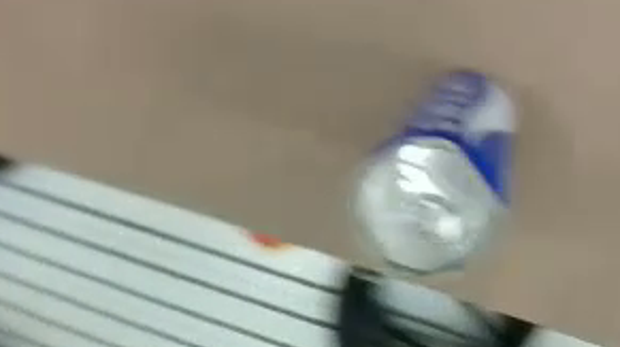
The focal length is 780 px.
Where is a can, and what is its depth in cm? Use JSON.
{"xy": [433, 188], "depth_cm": 24.2}
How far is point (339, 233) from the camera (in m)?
0.398
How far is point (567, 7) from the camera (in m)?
0.313
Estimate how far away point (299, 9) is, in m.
0.358
